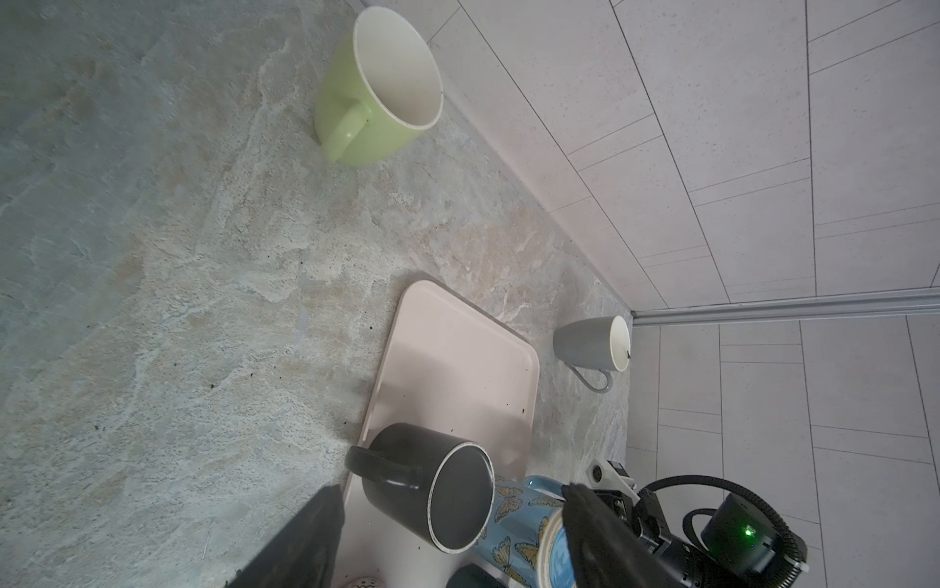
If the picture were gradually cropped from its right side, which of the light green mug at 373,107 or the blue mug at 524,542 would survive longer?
The light green mug
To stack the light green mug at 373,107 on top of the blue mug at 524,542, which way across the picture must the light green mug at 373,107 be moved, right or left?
Right
